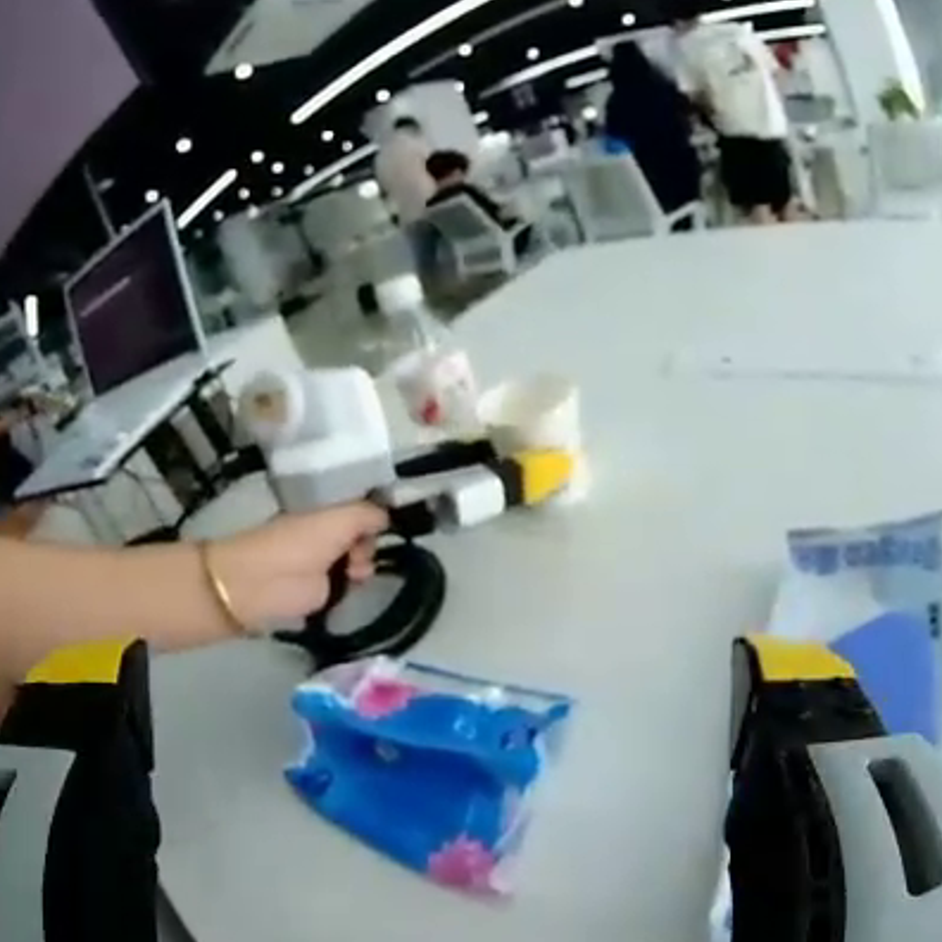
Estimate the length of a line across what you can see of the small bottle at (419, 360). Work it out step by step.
True size: about 6.0 cm
Endpoints: (389, 379), (456, 338)
Apparent size = sqrt((456 - 389)^2 + (379 - 338)^2) = 79 px
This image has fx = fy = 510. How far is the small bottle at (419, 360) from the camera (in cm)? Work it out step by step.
Distance from the camera = focal length * true size / apparent size = 510 * 6.0 / 79 = 38.7 cm
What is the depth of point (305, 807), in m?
0.20
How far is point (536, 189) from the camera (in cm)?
322.3
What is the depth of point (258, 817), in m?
0.20
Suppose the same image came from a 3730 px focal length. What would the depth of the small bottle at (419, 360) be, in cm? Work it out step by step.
Distance from the camera = focal length * true size / apparent size = 3730 * 6.0 / 79 = 283.3 cm
